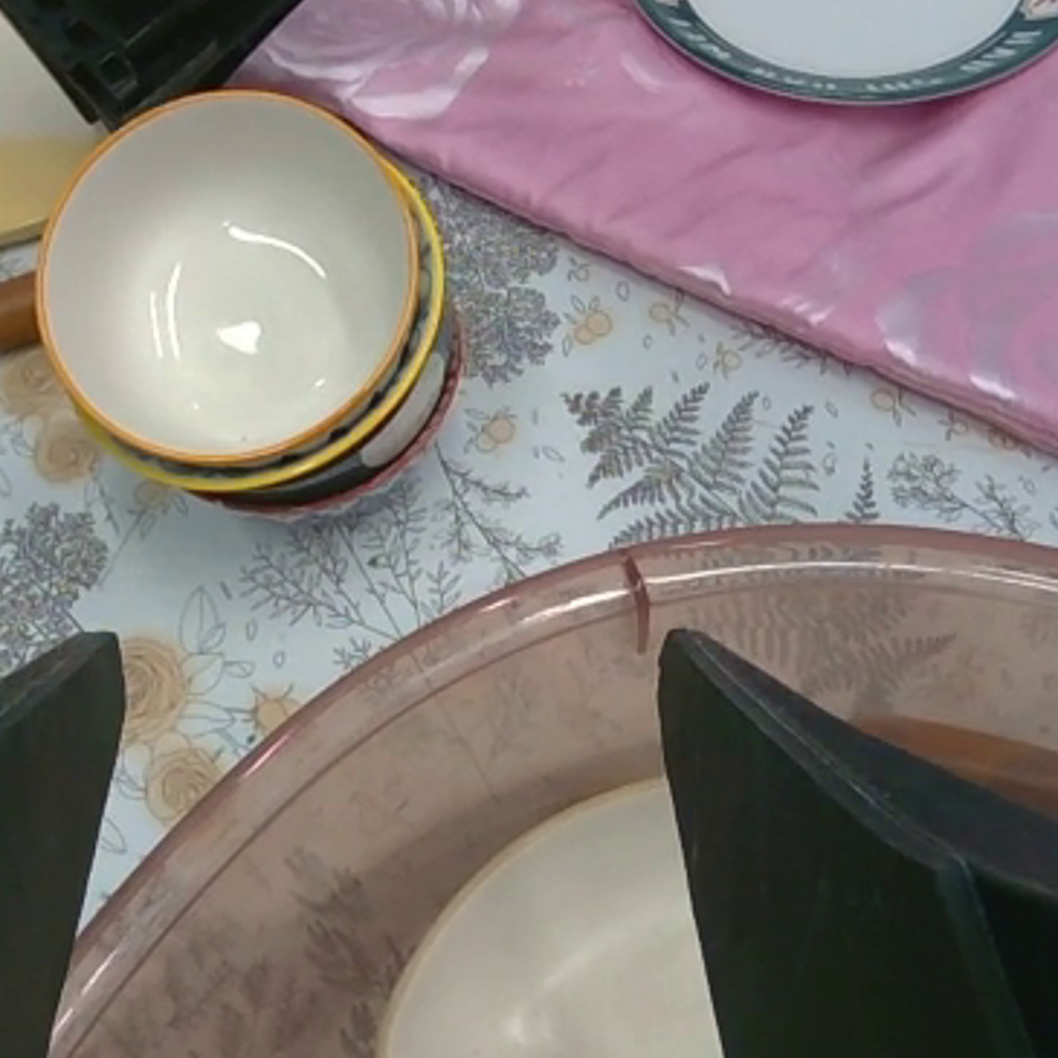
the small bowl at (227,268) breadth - 11.0 centimeters
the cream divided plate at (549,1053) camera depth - 30.3 centimeters
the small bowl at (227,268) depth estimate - 35.6 centimeters
